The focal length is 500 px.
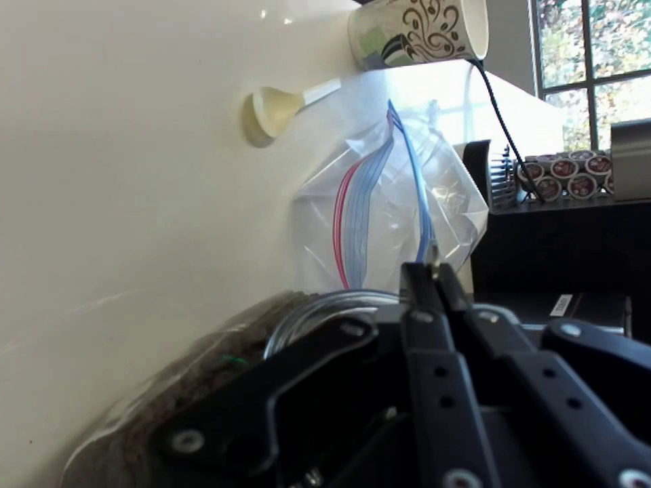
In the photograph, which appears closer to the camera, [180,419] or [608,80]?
[180,419]

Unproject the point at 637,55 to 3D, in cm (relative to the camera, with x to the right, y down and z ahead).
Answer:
(225.5, -136.8, 357.0)

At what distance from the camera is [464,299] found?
0.462ft

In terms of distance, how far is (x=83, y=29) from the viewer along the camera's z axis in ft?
0.805

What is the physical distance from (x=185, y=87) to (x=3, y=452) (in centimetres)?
20.7

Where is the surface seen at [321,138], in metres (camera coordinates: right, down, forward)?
(-0.004, -0.089, 0.422)

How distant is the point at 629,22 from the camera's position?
3558 mm

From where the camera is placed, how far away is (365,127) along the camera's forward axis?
0.491 metres

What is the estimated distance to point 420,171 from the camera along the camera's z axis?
1.306ft

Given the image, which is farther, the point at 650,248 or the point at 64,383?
the point at 650,248

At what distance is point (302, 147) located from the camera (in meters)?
0.398

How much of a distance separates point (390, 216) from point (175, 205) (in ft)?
0.496

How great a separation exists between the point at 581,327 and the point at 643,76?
169.48 inches

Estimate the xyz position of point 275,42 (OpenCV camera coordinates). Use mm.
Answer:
(-37, -152, 377)

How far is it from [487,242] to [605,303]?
262 mm

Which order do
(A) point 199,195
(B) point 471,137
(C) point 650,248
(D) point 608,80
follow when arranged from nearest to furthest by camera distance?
1. (A) point 199,195
2. (C) point 650,248
3. (B) point 471,137
4. (D) point 608,80

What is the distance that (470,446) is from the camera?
74mm

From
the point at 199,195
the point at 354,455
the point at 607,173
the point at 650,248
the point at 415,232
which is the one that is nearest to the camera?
the point at 354,455

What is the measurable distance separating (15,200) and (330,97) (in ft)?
0.936

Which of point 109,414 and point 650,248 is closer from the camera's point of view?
point 109,414

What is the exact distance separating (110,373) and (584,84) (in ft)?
14.110

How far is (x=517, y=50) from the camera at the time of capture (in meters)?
3.842

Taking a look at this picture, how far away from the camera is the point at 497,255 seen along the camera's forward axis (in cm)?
77.4
